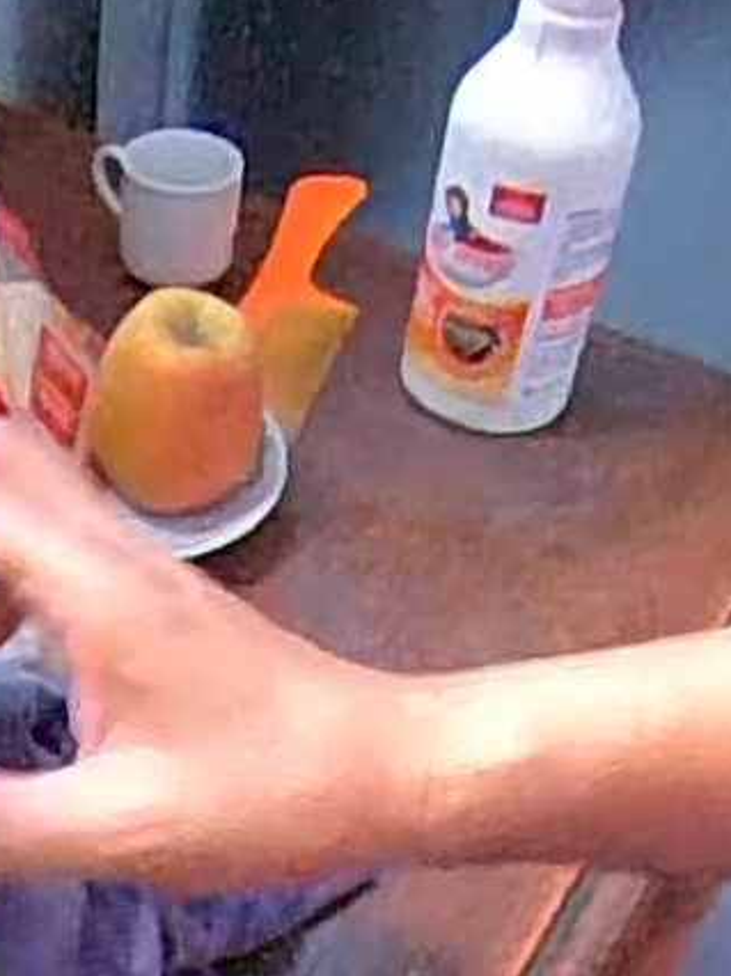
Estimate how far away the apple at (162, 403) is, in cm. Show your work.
Opposite edges: (172, 289), (172, 517)
Real size: about 8.2 cm
Size in pixels = 517 - 289 = 228 px
Focal length: about 1710 px
Depth = focal length * real size / size in pixels = 1710 * 8.2 / 228 = 61.5 cm
